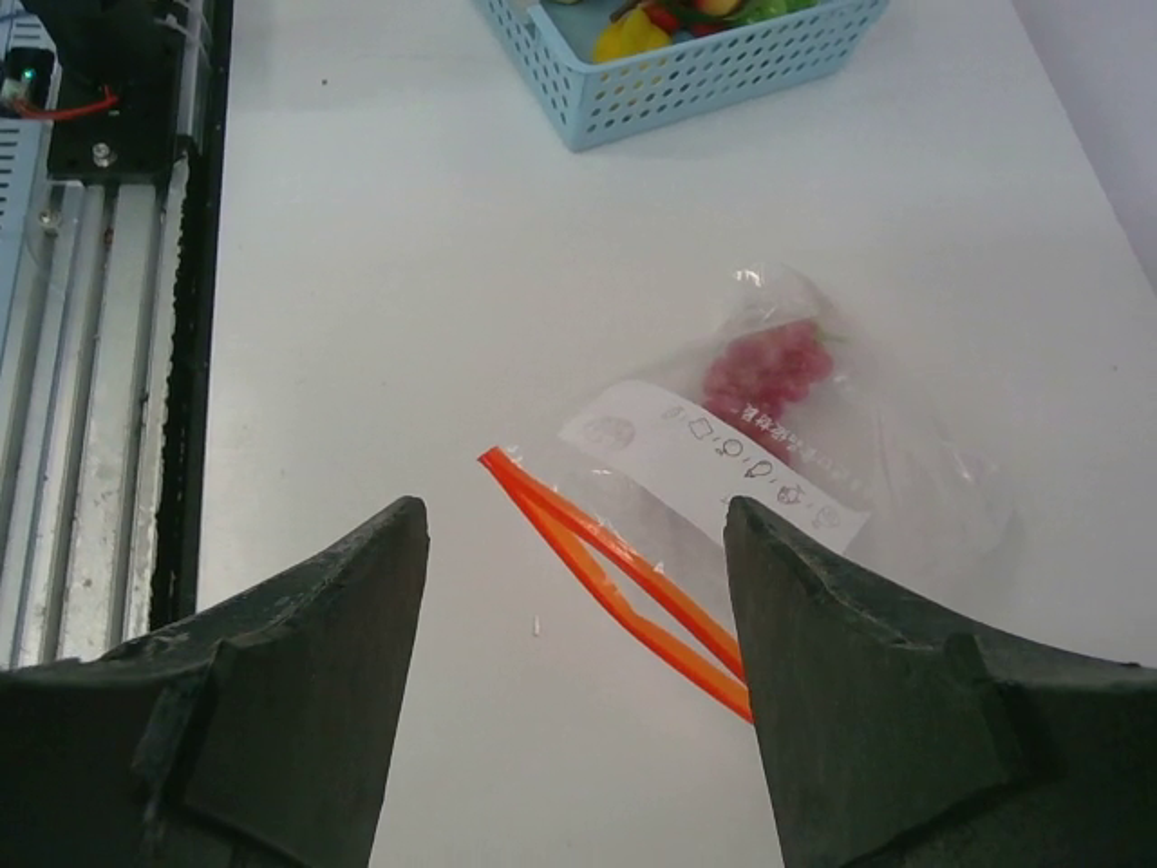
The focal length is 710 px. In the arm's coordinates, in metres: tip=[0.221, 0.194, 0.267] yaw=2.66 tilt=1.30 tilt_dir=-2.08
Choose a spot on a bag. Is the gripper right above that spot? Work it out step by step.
Bag: at (628, 462)
Going straight down, the gripper lands at: (517, 651)
Gap right in the image ≈ 0.044 m
Gap up in the image ≈ 0.076 m
Image right, in the arm's axes = (cos(yaw), sin(yaw)) = (cos(2.66), sin(2.66)) = (-0.886, 0.463)
Image up, in the arm's axes = (-sin(yaw), cos(yaw)) = (-0.463, -0.886)
Move = gap right × image right + gap up × image up = 0.044 × (-0.886, 0.463) + 0.076 × (-0.463, -0.886) = (-0.074, -0.047) m
Target = tip + move = (0.221, 0.194) + (-0.074, -0.047) = (0.147, 0.147) m
Length of the move = √((-0.074)² + (-0.047)²) = 0.088 m
Lined up (within 0.02 m)? 0.088 ≥ 0.02, so no
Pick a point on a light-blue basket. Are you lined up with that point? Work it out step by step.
Light-blue basket: at (601, 103)
Going straight down, the gripper lands at: (517, 651)
Gap right in the image ≈ 0.041 m
Gap up in the image ≈ 0.354 m
Image right, in the arm's axes = (cos(yaw), sin(yaw)) = (cos(2.66), sin(2.66)) = (-0.886, 0.463)
Image up, in the arm's axes = (-sin(yaw), cos(yaw)) = (-0.463, -0.886)
Move = gap right × image right + gap up × image up = 0.041 × (-0.886, 0.463) + 0.354 × (-0.463, -0.886) = (-0.200, -0.295) m
Target = tip + move = (0.221, 0.194) + (-0.200, -0.295) = (0.021, -0.101) m
Length of the move = √((-0.200)² + (-0.295)²) = 0.356 m
Lined up (within 0.02 m)? 0.356 ≥ 0.02, so no
